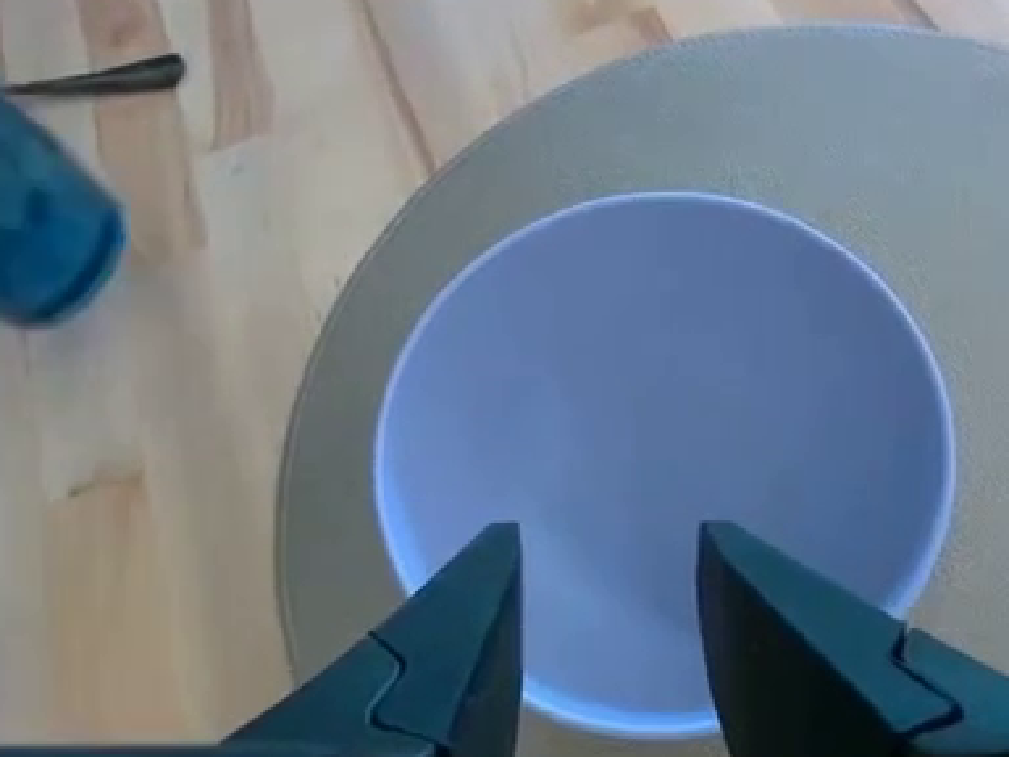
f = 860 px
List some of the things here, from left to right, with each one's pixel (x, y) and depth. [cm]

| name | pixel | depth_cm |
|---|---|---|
| dark metal utensil | [161, 72] | 41.4 |
| blue bowl | [616, 377] | 28.4 |

